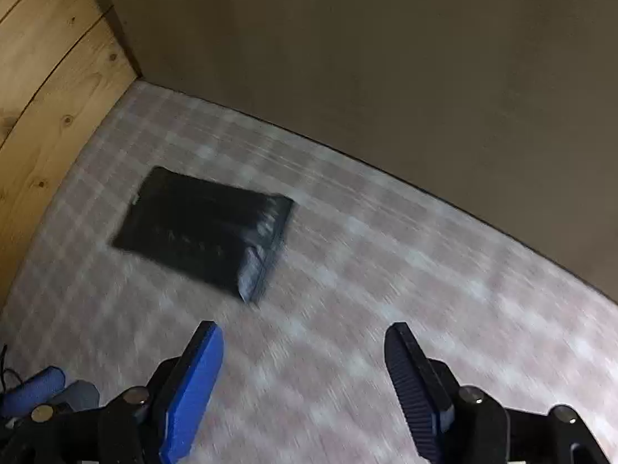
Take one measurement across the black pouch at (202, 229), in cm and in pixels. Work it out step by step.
True size ≈ 7.1 cm
Edges: (185, 272), (221, 184)
Apparent size = √((221 - 185)² + (272 - 184)²) = 95 px
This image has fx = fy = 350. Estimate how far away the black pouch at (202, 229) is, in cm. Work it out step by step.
Distance = focal length · true size / apparent size = 350 · 7.1 / 95 = 26.2 cm
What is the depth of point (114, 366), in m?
0.231
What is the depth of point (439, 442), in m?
0.065
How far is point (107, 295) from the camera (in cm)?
25.2
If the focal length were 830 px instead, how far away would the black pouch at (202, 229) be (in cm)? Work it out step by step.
Distance = focal length · true size / apparent size = 830 · 7.1 / 95 = 62.0 cm
